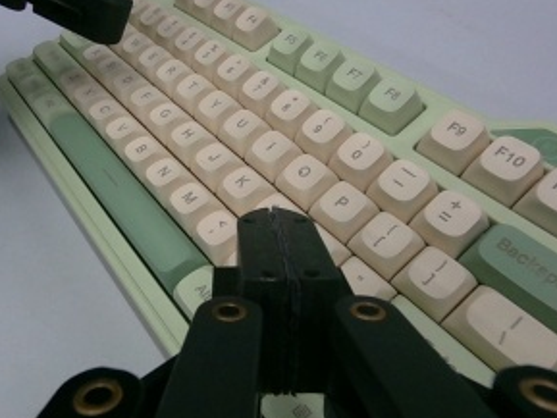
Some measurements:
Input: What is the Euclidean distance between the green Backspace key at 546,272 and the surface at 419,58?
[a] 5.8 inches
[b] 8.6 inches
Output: [a] 5.8 inches
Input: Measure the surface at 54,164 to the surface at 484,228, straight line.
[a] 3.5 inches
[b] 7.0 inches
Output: [b] 7.0 inches
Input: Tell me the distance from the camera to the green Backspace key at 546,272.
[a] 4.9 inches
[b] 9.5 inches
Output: [a] 4.9 inches
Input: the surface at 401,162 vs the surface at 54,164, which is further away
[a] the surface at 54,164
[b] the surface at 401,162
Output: [a] the surface at 54,164
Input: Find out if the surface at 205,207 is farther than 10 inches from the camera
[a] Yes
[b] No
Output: [b] No
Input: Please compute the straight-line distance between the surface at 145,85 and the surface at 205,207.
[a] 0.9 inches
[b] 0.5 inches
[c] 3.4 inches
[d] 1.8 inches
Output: [c] 3.4 inches
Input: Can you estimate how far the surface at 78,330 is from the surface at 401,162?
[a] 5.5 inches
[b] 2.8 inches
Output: [a] 5.5 inches
